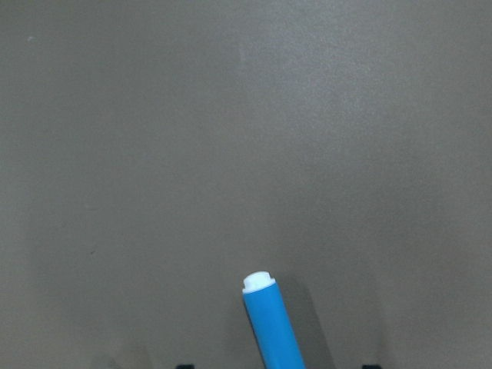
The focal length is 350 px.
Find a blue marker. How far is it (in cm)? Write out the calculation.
Location: (262, 296)
Edge pixels: (254, 329), (287, 318)
Apparent size = √((287 − 254)² + (329 − 318)²) = 35 px
Actual size ≈ 1.5 cm
Distance = focal length × actual size ÷ apparent size = 350 × 1.5 ÷ 35 = 15.0 cm
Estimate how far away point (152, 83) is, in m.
0.189
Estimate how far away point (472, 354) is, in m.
0.148
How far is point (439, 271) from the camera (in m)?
0.155
